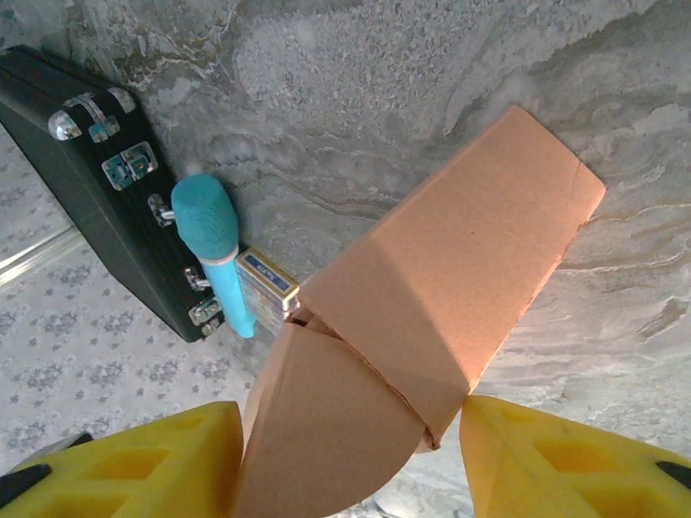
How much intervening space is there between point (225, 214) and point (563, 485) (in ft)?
0.94

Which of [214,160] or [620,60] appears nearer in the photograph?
[620,60]

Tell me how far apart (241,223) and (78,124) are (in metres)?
0.13

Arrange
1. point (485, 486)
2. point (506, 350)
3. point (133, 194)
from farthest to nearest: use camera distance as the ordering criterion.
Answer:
point (133, 194) → point (506, 350) → point (485, 486)

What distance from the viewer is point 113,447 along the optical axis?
71 millimetres

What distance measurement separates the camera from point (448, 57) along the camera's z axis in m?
0.14

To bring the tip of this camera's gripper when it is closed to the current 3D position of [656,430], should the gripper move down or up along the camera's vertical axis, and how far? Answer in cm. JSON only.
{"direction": "down", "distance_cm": 3.9}

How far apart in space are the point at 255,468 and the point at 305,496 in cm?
1.1

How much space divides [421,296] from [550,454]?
0.04m

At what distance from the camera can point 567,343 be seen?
18.7cm

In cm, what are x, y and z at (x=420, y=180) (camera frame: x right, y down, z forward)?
(3.2, -3.5, 18.5)

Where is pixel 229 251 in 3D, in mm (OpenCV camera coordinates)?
(-95, -6, 340)

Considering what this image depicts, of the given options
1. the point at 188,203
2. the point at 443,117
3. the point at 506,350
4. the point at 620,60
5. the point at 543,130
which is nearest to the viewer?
the point at 620,60

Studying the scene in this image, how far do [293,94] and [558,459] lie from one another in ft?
0.62

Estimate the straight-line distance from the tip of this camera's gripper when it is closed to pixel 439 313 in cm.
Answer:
3.1

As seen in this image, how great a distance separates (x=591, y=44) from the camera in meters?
0.11

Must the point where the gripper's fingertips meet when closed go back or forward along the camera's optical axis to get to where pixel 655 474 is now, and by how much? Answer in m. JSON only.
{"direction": "back", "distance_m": 0.033}

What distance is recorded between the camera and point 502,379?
0.24 m

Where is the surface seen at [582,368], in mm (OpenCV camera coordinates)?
(107, 50, 190)

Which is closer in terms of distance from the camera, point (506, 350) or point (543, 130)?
point (543, 130)

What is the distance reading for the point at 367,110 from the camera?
181 millimetres

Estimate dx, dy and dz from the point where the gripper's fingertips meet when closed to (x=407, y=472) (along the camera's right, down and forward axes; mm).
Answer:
(67, 203, 376)

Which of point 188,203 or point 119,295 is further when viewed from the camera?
point 119,295

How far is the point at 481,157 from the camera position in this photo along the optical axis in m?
0.12

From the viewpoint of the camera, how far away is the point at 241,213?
334 millimetres

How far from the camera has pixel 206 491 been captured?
0.07 m

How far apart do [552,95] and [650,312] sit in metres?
0.09
